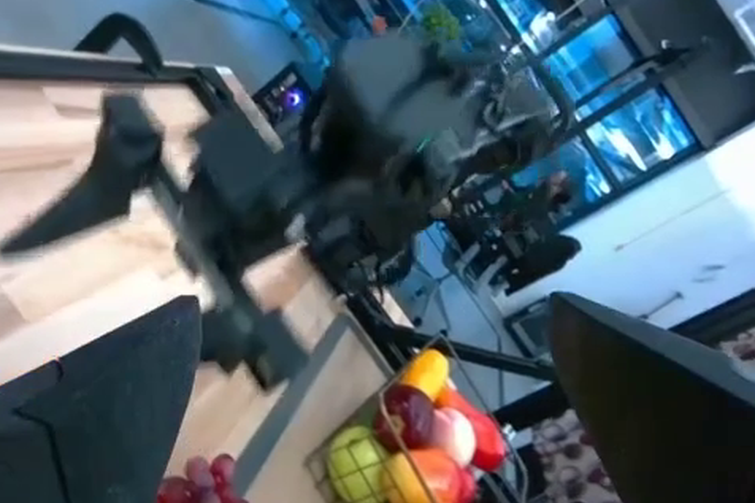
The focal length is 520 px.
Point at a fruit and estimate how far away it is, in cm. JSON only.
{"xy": [359, 454], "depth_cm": 53.4}
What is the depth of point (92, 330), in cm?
42.7
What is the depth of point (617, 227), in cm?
480.4
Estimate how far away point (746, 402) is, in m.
0.06
